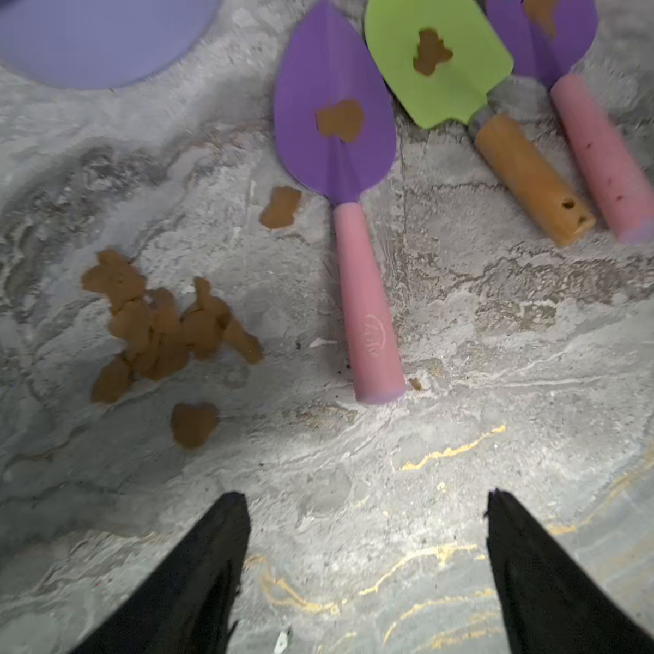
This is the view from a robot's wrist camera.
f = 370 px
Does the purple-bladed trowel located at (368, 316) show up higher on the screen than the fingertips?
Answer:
yes
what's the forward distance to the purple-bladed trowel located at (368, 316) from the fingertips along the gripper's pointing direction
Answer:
10.0 cm
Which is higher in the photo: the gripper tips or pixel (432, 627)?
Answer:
the gripper tips
